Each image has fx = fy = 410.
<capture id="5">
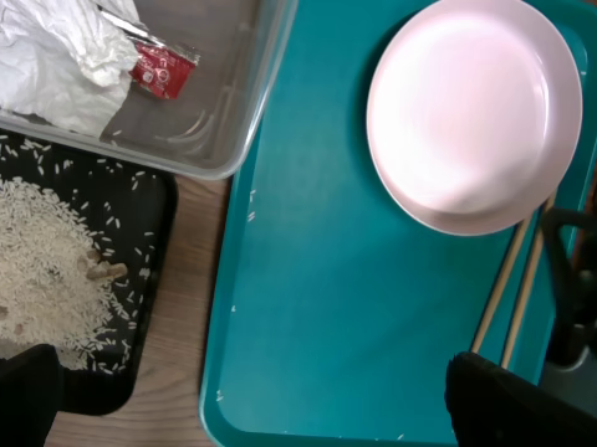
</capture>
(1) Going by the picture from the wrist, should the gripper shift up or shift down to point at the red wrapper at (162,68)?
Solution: Up
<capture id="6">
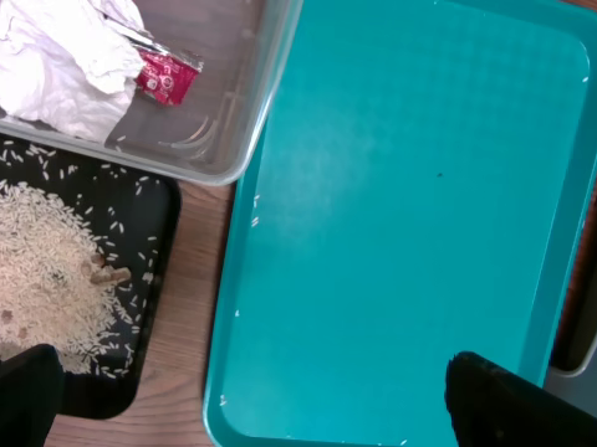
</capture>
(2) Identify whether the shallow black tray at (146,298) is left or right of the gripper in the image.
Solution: Left
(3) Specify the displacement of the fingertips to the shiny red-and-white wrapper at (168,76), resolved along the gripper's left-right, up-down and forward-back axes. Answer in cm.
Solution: Left by 5.8cm / up by 4.4cm / forward by 21.1cm
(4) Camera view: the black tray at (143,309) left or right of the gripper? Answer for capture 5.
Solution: Left
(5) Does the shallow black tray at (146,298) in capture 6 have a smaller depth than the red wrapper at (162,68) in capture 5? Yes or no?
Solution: No
